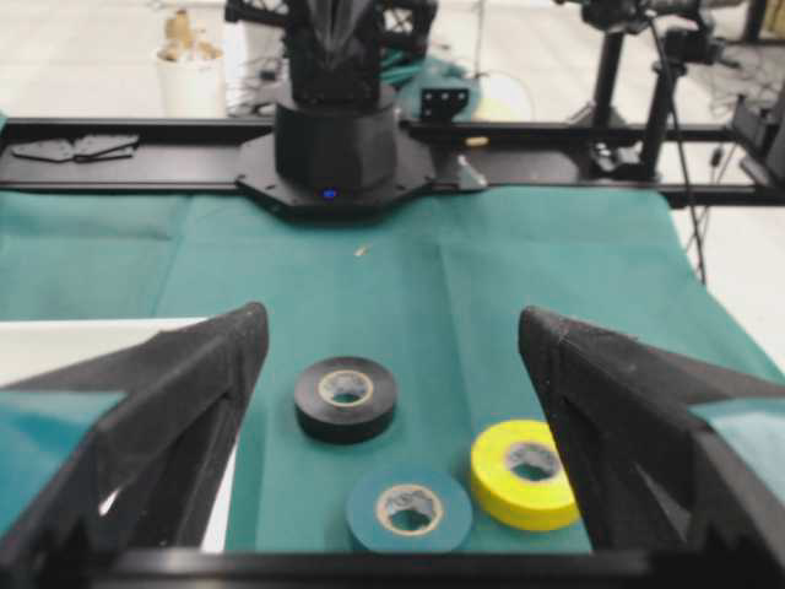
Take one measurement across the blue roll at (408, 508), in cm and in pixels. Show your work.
Real size ≈ 7.2 cm
Opposite edges: (346, 507), (471, 510)
Size in the image = √((471 − 346)² + (510 − 507)²) = 125 px
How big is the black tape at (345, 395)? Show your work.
Real size ≈ 6.7 cm
Opposite edges: (294, 400), (395, 400)
Size in the image = 395 − 294 = 101 px
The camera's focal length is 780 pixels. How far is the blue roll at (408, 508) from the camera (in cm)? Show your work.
Depth = focal length × real size / size in the image = 780 × 7.2 / 125 = 44.9 cm
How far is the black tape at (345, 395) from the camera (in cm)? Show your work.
Depth = focal length × real size / size in the image = 780 × 6.7 / 101 = 51.7 cm
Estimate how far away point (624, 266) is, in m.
0.71
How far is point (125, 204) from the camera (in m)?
0.79
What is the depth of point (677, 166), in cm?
92.3
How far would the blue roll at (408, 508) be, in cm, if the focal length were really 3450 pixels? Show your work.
Depth = focal length × real size / size in the image = 3450 × 7.2 / 125 = 198.7 cm
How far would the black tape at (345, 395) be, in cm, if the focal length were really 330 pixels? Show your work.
Depth = focal length × real size / size in the image = 330 × 6.7 / 101 = 21.9 cm
